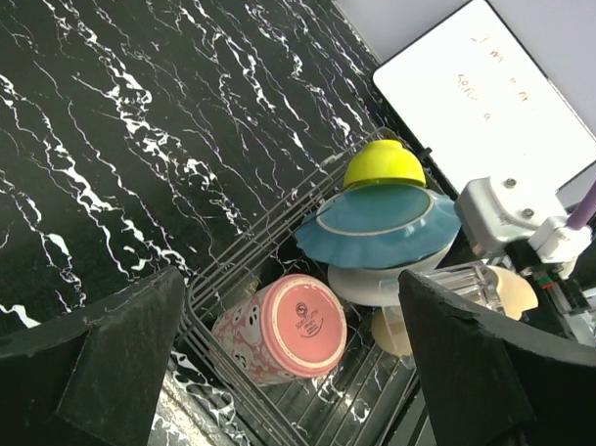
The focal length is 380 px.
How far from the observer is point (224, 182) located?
0.506 meters

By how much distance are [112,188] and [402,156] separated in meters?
0.358

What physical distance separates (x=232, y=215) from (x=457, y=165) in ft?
1.639

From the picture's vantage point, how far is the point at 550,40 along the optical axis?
0.755 metres

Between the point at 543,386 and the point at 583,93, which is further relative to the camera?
the point at 583,93

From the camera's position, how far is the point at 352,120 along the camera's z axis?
72.1 centimetres

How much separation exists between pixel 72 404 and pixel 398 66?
2.704ft

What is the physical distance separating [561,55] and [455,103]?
0.224 metres

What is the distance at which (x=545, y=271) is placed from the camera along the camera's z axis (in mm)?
226

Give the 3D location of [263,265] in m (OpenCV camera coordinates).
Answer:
(-0.043, 0.054, 0.483)

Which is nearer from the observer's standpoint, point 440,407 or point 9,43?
point 440,407

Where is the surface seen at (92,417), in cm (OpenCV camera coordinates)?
(-4.4, 4.2, 8.1)

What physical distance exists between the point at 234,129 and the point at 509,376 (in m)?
0.526

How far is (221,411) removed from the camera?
1.255 ft

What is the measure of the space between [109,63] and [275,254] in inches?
12.89

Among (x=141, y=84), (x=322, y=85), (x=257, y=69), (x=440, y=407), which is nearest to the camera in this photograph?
(x=440, y=407)

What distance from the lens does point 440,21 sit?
0.786 m

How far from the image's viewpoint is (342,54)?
0.807 meters

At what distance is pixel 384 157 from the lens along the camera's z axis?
1.639 ft

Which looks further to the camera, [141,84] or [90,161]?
[141,84]

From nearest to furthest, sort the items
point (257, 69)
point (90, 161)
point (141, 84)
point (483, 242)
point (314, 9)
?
point (483, 242) < point (90, 161) < point (141, 84) < point (257, 69) < point (314, 9)

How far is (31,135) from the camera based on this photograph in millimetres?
400

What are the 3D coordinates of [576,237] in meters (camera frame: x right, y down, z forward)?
(0.130, 0.007, 0.176)
